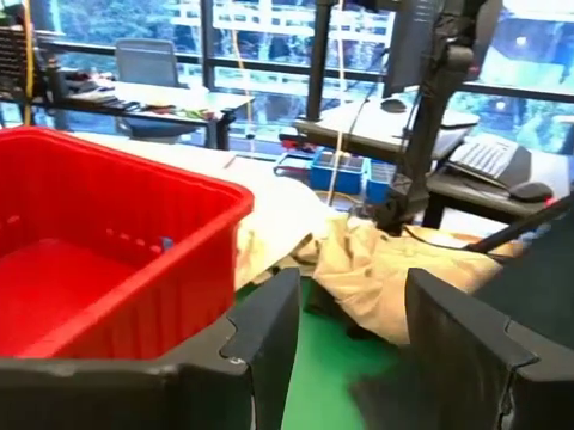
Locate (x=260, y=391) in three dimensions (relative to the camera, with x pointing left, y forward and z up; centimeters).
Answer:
(0.5, 6.6, -3.0)

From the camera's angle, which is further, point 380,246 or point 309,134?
point 309,134

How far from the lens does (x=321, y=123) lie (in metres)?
1.178

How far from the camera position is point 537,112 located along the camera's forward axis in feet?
10.162

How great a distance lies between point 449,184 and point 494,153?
0.905 ft

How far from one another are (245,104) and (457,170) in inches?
66.41

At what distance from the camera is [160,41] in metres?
3.149

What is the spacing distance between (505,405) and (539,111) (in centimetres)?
377.6

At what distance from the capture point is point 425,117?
0.633 meters

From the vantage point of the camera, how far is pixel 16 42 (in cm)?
201.1

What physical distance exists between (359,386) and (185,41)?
352.5 cm

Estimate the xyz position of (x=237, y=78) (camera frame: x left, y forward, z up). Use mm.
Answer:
(443, 3522, 1234)

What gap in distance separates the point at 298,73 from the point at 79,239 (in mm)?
3029

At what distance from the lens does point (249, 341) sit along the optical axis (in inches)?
2.57

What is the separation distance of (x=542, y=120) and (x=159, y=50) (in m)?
3.196

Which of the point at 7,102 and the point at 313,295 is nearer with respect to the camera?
the point at 313,295

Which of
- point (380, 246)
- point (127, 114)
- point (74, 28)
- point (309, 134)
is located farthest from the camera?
point (74, 28)

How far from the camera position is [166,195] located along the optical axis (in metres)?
0.579

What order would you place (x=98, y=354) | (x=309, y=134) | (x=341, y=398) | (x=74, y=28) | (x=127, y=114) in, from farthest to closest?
(x=74, y=28) > (x=127, y=114) > (x=309, y=134) > (x=341, y=398) > (x=98, y=354)

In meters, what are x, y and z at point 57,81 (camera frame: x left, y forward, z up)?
(1.218, 2.114, 0.711)

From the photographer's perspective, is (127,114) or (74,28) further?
(74,28)

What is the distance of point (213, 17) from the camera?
336.6 centimetres

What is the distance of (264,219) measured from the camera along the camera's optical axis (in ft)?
2.176
